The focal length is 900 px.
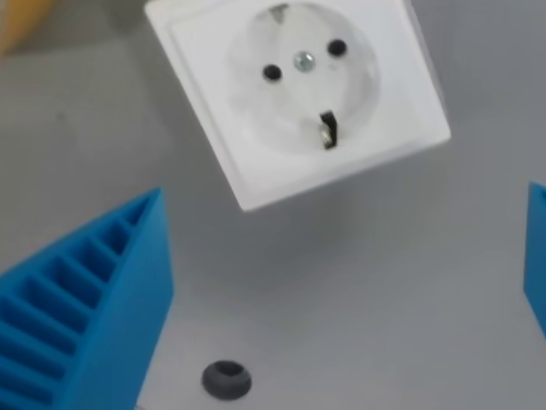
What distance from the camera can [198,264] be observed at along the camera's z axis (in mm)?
314

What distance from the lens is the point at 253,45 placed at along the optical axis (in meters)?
0.240

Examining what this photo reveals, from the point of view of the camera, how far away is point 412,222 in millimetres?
300

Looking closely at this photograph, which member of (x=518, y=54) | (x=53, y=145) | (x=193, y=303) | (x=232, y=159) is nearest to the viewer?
(x=232, y=159)

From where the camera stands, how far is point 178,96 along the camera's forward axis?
0.948 feet

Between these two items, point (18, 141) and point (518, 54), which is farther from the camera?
point (18, 141)

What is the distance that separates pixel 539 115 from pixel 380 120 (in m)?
0.073

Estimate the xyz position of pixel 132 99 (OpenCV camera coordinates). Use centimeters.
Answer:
(-4.4, -3.3, 29.1)

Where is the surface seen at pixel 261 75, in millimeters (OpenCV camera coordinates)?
(-3, -36, 249)

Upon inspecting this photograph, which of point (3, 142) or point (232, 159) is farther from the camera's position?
point (3, 142)

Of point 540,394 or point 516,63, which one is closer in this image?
point 516,63

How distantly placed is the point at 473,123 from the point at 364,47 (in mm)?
67

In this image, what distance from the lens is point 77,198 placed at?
0.307 m

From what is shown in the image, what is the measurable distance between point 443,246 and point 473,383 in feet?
0.191

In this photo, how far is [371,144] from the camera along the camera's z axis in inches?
9.34

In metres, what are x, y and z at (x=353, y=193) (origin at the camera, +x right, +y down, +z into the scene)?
(0.027, -0.004, 0.298)

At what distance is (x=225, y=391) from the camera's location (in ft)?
1.102

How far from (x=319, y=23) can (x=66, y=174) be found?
0.109m

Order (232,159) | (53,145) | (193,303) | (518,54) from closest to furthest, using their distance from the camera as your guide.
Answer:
(232,159), (518,54), (53,145), (193,303)

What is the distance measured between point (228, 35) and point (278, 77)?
0.085 feet

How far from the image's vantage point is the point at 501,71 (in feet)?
0.906

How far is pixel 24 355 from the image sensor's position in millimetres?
116

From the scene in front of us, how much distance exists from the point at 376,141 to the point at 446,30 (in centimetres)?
5.7
